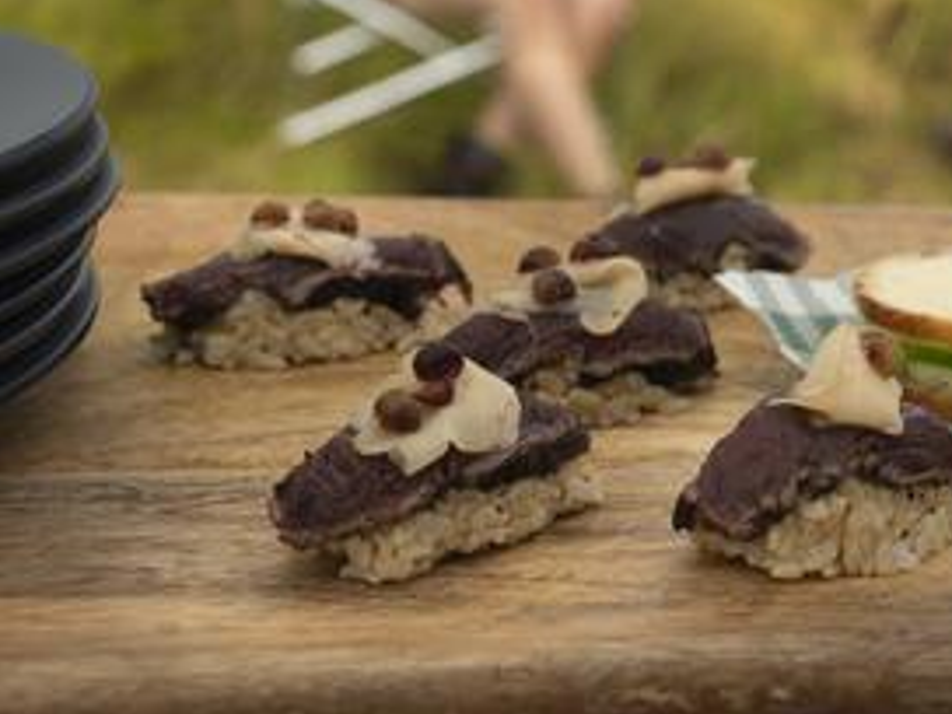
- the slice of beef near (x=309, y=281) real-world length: 97 mm
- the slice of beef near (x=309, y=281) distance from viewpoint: 981 mm
